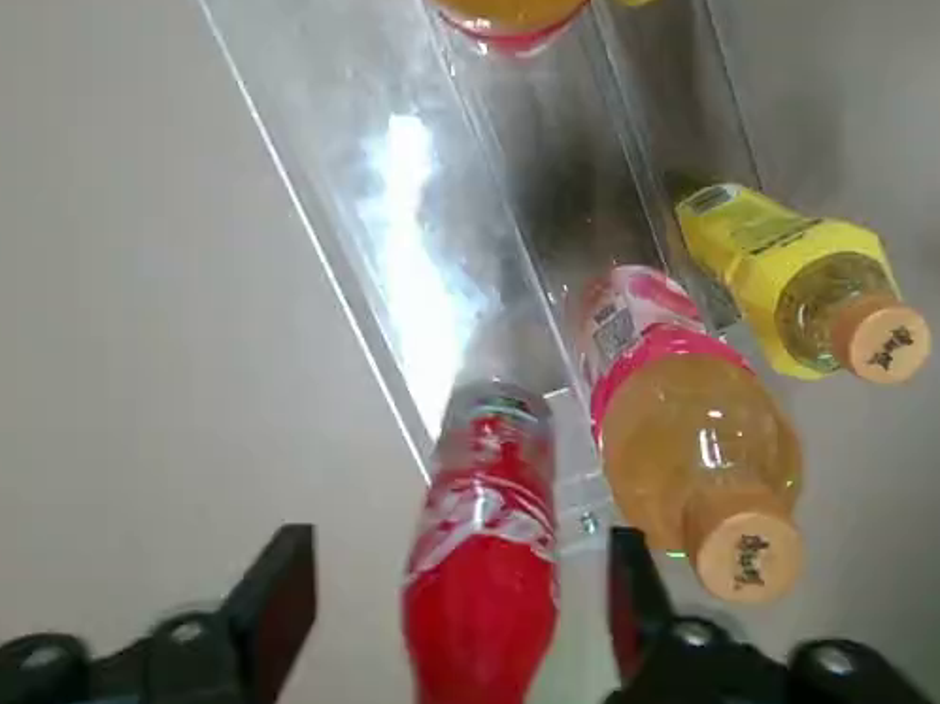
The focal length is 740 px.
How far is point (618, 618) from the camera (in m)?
0.127
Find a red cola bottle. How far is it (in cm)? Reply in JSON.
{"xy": [482, 582], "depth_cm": 20.5}
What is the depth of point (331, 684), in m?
0.573
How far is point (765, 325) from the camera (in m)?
0.302
